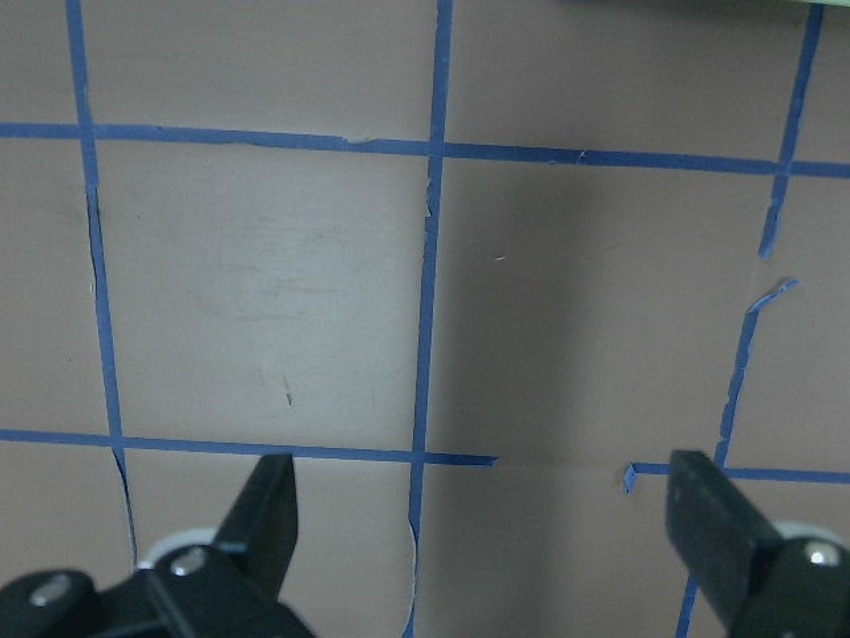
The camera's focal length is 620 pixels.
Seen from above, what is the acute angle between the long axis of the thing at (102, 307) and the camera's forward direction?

1 degree

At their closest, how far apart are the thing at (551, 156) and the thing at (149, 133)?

0.009 metres

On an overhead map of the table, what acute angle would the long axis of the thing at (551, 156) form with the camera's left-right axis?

2 degrees

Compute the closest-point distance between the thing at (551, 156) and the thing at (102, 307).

0.247 metres

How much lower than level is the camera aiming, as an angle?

73 degrees

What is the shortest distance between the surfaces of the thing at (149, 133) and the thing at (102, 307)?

0.036 metres

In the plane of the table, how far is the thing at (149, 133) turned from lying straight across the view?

3 degrees

